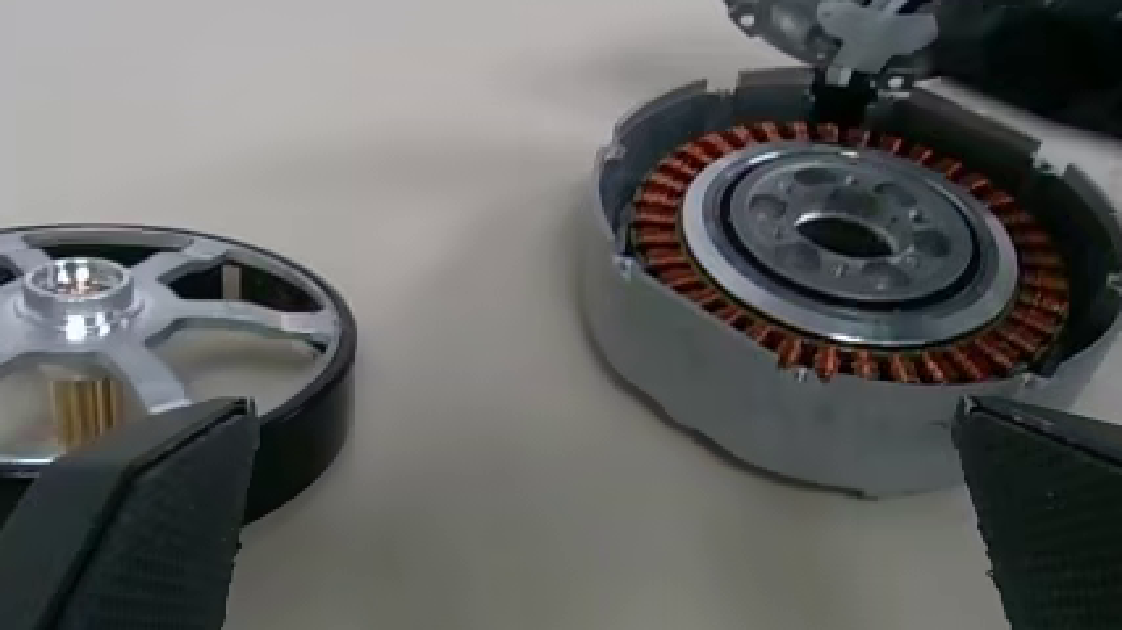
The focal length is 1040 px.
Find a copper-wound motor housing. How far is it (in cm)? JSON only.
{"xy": [810, 282], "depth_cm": 17.3}
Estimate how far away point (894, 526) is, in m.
0.166
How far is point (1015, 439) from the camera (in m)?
0.093
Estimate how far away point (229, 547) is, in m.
0.095
